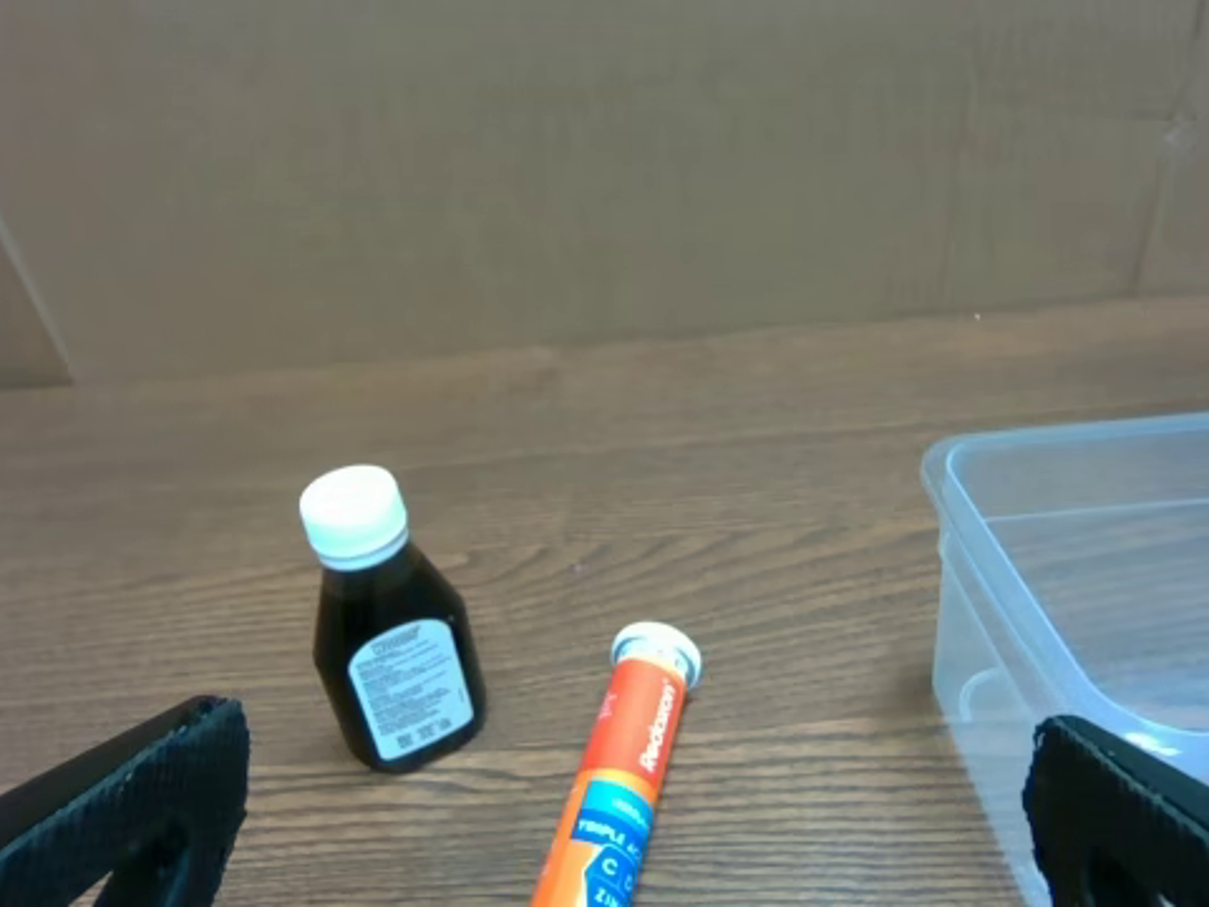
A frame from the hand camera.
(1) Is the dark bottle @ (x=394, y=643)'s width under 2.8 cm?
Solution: no
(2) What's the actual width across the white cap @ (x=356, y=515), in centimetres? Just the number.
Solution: 2.9
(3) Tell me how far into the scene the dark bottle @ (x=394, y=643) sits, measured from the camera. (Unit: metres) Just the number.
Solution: 0.267
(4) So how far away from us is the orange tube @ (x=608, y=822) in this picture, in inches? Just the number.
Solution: 9.5
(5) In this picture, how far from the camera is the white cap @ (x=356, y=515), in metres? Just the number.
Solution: 0.252
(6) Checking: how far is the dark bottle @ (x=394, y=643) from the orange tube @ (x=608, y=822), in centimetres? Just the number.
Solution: 8.9
